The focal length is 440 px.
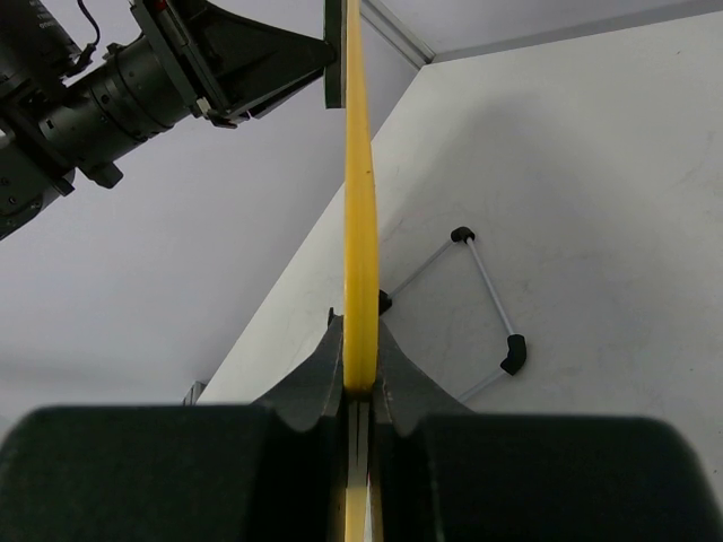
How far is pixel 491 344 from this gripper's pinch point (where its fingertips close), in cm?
18.0

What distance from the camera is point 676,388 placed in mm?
199

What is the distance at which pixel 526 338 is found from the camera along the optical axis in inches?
11.07

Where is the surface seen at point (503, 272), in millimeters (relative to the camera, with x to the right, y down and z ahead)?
(105, -3, 329)

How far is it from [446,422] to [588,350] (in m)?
0.244

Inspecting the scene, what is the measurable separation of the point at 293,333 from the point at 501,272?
13.31 inches

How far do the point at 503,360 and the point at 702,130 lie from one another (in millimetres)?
178

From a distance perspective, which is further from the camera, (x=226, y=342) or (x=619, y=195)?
(x=226, y=342)

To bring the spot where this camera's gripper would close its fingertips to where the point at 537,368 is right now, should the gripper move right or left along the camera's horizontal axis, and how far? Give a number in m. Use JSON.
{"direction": "right", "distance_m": 0.106}

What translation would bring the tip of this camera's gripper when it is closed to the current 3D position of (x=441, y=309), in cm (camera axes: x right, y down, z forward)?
(6.6, 1.0, 21.6)

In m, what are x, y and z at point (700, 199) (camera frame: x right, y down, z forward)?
(0.182, -0.042, 0.234)

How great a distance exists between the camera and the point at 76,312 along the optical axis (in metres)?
0.736

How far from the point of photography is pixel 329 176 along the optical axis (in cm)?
77.5

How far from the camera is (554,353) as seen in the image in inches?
10.21

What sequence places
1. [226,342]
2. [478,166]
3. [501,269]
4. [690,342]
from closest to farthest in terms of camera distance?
[690,342], [501,269], [478,166], [226,342]

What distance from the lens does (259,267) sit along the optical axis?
0.798 metres

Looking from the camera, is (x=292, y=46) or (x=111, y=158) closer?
(x=292, y=46)

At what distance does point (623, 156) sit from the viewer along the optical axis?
0.291 meters

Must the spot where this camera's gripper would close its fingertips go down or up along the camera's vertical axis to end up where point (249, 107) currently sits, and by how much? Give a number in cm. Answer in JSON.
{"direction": "up", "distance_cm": 13.9}

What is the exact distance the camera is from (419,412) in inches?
2.90

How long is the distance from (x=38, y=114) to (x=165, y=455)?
380 mm

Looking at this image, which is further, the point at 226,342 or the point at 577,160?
the point at 226,342

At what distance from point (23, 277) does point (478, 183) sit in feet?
2.332

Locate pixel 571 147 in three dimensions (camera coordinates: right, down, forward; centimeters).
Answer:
(16.0, -10.0, 33.7)

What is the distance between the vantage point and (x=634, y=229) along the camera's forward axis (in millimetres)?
257

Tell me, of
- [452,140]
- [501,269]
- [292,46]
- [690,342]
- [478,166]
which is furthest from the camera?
[452,140]

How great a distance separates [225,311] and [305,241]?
208 millimetres
